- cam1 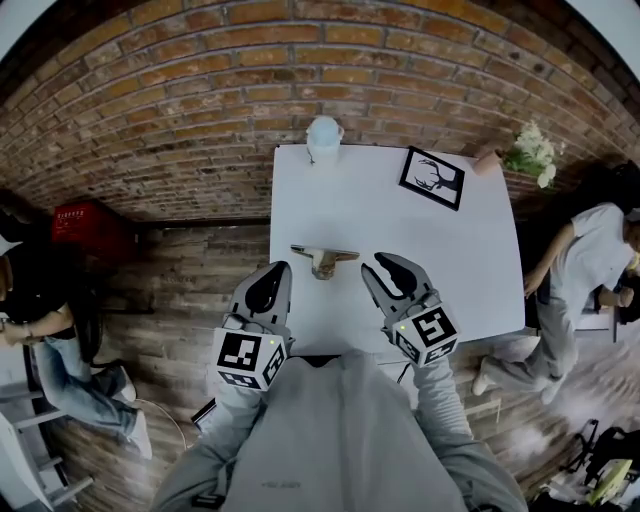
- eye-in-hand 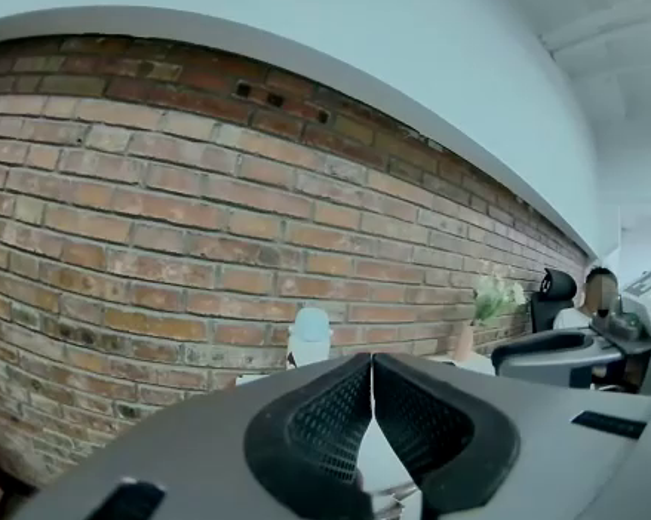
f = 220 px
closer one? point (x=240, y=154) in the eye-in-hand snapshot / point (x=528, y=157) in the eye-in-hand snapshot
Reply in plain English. Point (x=240, y=154) in the eye-in-hand snapshot is closest.
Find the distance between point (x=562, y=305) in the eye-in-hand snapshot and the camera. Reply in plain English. The depth is 80.1 centimeters.
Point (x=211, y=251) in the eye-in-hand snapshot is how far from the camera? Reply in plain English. Roughly 44.4 centimeters.
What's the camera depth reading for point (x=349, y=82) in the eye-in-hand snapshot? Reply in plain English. 40.5 centimeters.
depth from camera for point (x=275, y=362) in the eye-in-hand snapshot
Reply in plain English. It's about 50.3 centimeters away.
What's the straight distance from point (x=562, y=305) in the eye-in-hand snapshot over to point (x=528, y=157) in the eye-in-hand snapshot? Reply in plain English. Somewhere around 87.7 centimeters.
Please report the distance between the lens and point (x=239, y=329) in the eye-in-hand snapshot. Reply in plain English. The camera is 47.3 centimeters from point (x=239, y=329) in the eye-in-hand snapshot.
